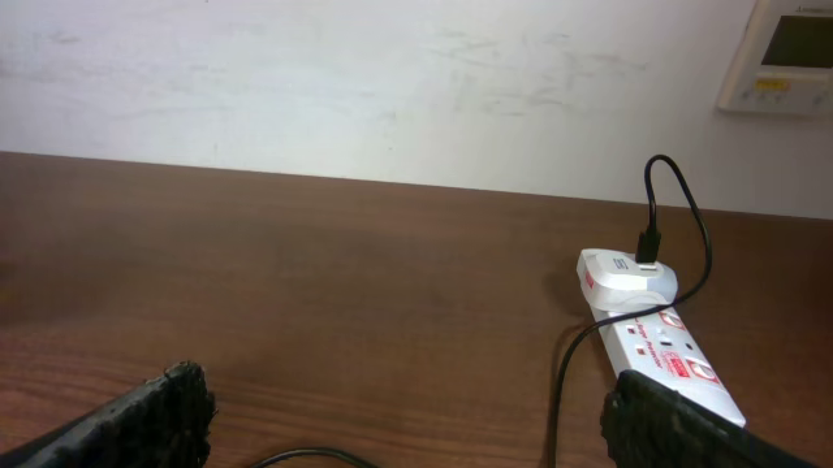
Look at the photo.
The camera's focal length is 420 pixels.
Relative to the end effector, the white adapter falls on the right.
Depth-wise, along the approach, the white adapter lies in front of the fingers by 18 cm.
